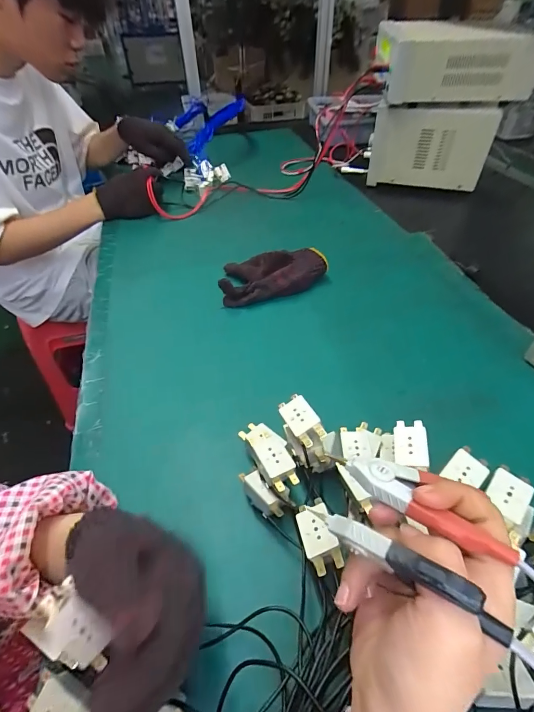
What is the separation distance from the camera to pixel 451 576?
0.148 metres

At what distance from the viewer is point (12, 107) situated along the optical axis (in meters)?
0.674

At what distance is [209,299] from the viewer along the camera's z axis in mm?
567

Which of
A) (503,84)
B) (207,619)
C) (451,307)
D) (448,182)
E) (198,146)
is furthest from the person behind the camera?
(198,146)

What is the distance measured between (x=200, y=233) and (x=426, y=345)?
48.8 cm

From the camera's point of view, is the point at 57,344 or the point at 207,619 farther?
the point at 57,344

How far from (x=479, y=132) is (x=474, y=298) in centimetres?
47.1

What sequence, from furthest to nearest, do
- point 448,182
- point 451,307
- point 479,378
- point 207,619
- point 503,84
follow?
point 448,182 → point 503,84 → point 451,307 → point 479,378 → point 207,619

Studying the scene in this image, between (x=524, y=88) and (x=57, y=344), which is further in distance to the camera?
(x=57, y=344)

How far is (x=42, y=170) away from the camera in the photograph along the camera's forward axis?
765 mm

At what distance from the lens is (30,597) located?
0.235 metres

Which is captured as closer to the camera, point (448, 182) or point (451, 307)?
point (451, 307)

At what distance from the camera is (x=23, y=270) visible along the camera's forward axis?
0.784 meters

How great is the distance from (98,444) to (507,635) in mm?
380

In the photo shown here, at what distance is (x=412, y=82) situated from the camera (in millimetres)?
741

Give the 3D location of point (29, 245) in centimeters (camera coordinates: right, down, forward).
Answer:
(-51.5, -24.0, 75.6)

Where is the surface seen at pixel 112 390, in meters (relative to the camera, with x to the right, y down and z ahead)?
(-0.197, 0.044, 0.444)

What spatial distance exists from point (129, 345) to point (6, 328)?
151.0cm

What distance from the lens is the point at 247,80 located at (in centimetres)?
208.6

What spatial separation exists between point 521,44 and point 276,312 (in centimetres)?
72.5

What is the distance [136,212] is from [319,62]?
1.141 meters

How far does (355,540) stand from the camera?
178mm

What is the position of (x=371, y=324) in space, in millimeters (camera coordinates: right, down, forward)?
(174, -52, 579)
